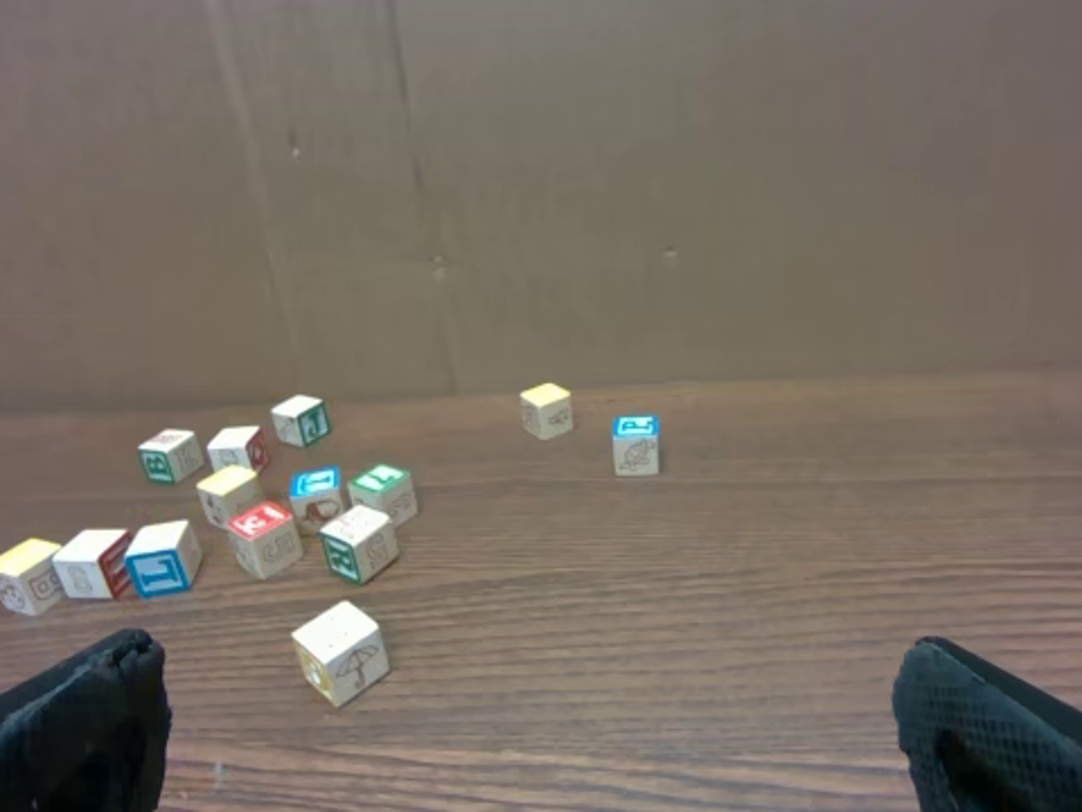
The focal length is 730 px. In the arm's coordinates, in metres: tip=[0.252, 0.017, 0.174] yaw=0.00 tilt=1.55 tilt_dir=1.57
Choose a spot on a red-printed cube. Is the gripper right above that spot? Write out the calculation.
Red-printed cube: at (264, 535)
Where the gripper would land: below the picture
Error right in the picture: about -0.185 m
Error up in the picture: about 0.280 m
Picture right, in the arm's axes = (cos(yaw), sin(yaw)) = (cos(0.00), sin(0.00)) = (1.000, 0.000)
Picture up, in the arm's axes = (-sin(yaw), cos(yaw)) = (0.000, 1.000)
Move = error right * picture right + error up * picture up = -0.185 * (1.000, 0.000) + 0.280 * (0.000, 1.000) = (-0.185, 0.280) m
Goal = tip + move = (0.252, 0.017) + (-0.185, 0.280) = (0.067, 0.297) m
Length of the move = sqrt((-0.185)^2 + 0.280^2) = 0.336 m
Lined up (within 0.02 m)? 0.336 >= 0.02, so no
